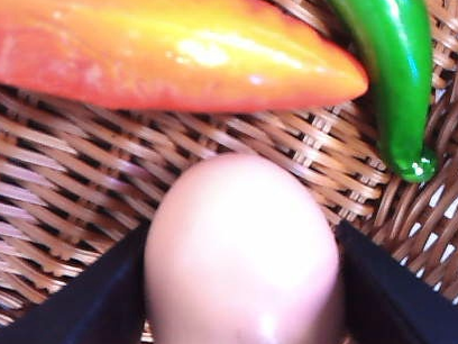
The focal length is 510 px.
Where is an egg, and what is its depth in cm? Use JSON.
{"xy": [245, 293], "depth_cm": 8.8}
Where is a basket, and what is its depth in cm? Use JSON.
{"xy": [8, 186], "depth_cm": 12.6}
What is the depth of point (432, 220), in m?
0.128
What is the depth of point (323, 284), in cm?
9.4
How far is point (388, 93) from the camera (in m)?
0.120
